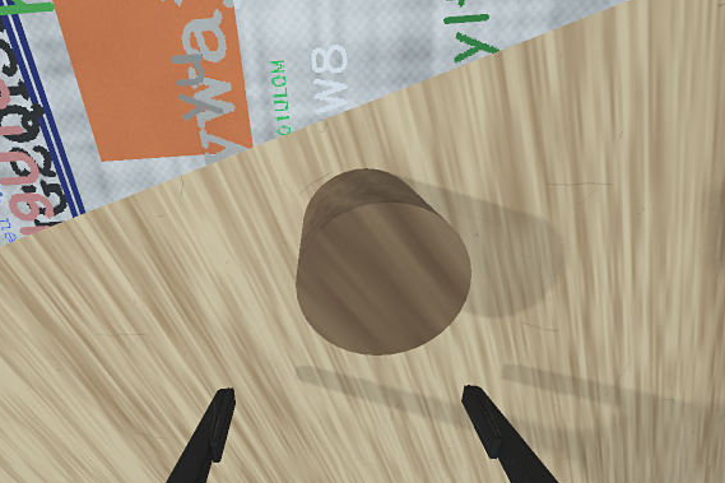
How much up or down, in tool terms, separates the jaws' aim from the cylinder at x=379, y=265, in mm? 54 millimetres up relative to the gripper axis.
how much to move the arm left or right and up or down so it lines up with the spot at x=184, y=272
Measure in mm. Approximately 53 millimetres to the left and 35 millimetres up.
What left-right shift would put the TCP in line with the cylinder at x=379, y=265, in mm? 3 millimetres to the right, approximately.
